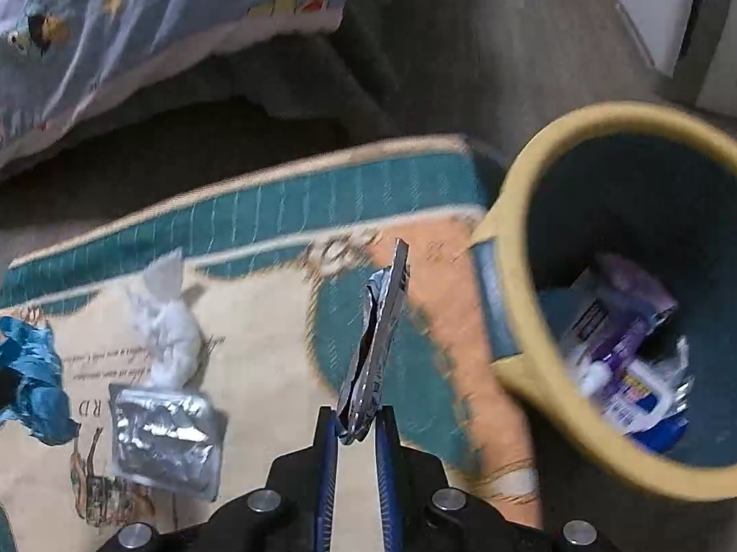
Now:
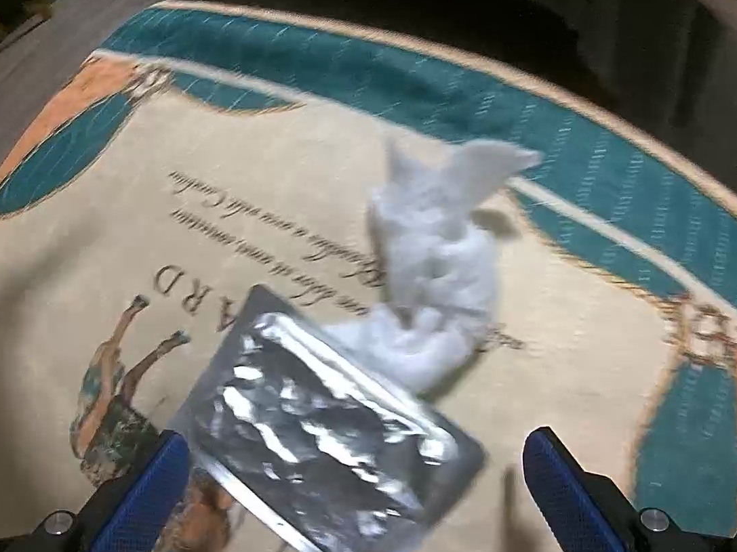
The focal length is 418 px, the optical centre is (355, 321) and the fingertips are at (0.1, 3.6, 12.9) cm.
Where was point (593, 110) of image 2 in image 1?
[228, 184]
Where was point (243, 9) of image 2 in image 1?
[55, 247]
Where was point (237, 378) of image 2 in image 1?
[120, 428]
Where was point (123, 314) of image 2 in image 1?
[73, 436]
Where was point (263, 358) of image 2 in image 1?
[124, 412]
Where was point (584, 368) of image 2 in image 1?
[260, 329]
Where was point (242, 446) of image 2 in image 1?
[132, 454]
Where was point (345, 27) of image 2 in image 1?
[99, 231]
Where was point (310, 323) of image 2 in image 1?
[133, 386]
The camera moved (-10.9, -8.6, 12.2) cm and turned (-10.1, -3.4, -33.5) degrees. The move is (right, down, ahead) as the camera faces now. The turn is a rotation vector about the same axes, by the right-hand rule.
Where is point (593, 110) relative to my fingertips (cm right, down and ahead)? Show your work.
In image 1: (228, 184)
Lens distortion: too large to triangulate
Depth by eye ~ 16.2 cm
Right of the camera ~ 11.7 cm
Down from the camera ~ -10.4 cm
Offset = (right, down, depth) - fingertips = (11.7, -10.4, 16.2) - (0.1, 3.6, 12.9) = (11.6, -14.0, 3.3) cm
Would the fingertips close on that exact spot? no
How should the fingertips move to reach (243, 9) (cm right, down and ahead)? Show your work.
In image 1: (55, 247)
Lens distortion: too large to triangulate
Depth by eye ~ 20.4 cm
Right of the camera ~ -7.2 cm
Down from the camera ~ -19.9 cm
Offset = (right, down, depth) - fingertips = (-7.2, -19.9, 20.4) - (0.1, 3.6, 12.9) = (-7.3, -23.5, 7.5) cm
Would the fingertips close on that exact spot? no
